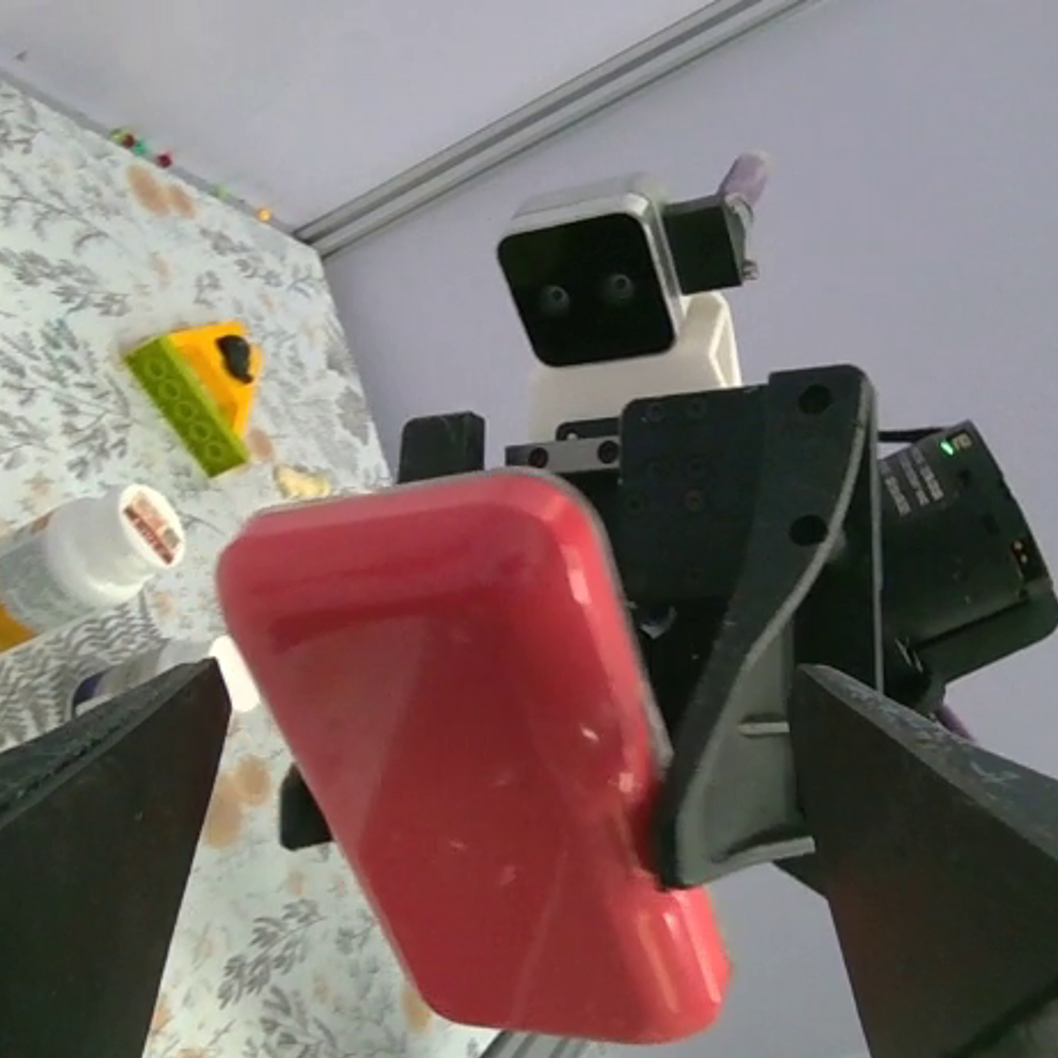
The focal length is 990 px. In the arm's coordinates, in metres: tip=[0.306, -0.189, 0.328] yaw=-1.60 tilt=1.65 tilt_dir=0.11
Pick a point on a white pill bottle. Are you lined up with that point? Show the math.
White pill bottle: at (74, 563)
Spot straight below the gripper: (499, 685)
Error right in the picture ≈ 0.050 m (measured parallel to the ground, though from here the point appears left of the landing spot)
Error up in the picture ≈ 0.208 m
Picture right, in the arm's axes = (cos(yaw), sin(yaw)) = (cos(-1.60), sin(-1.60)) = (-0.029, -1.000)
Picture up, in the arm's axes = (-sin(yaw), cos(yaw)) = (1.000, -0.029)
Move = error right × picture right + error up × picture up = 0.050 × (-0.029, -1.000) + 0.208 × (1.000, -0.029) = (0.207, -0.056) m
Goal = tip + move = (0.306, -0.189) + (0.207, -0.056) = (0.513, -0.245) m
Length of the move = √(0.207² + (-0.056)²) = 0.214 m
Lined up (within 0.02 m)? 0.214 ≥ 0.02, so no
